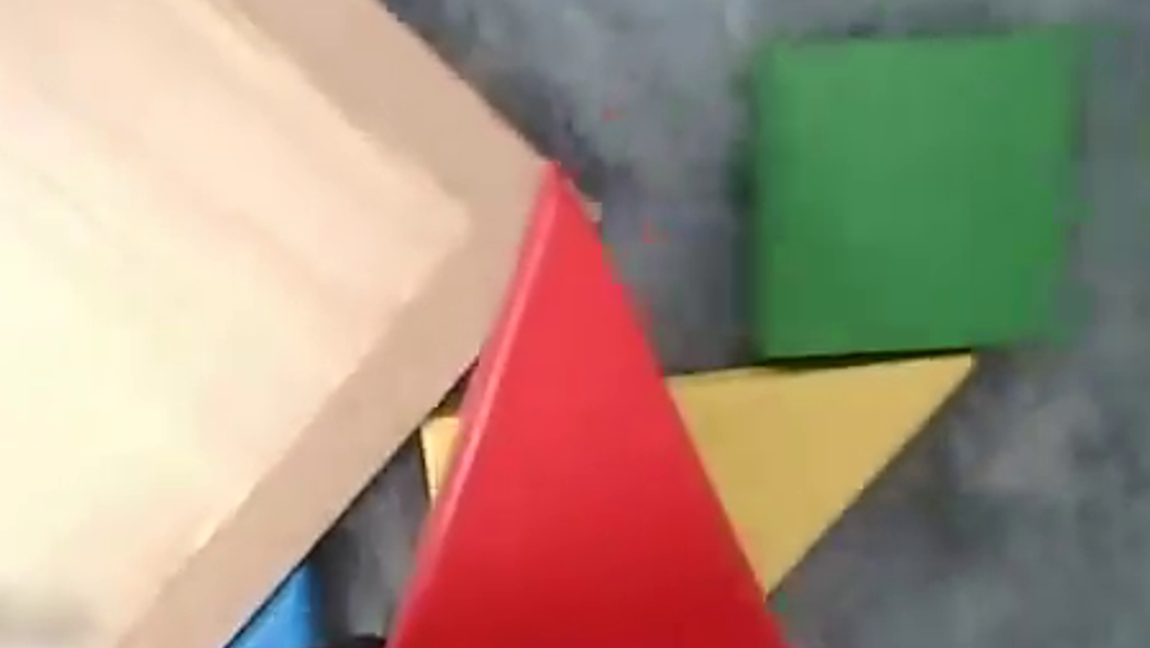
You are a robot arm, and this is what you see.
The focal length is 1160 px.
(1) Find the true width of the green square. Answer in a sentence.
Solution: That'd be about 3.7 centimetres.
(2) what depth is the wooden tray at
Answer in a sentence.
Solution: I'd say 14.2 centimetres.
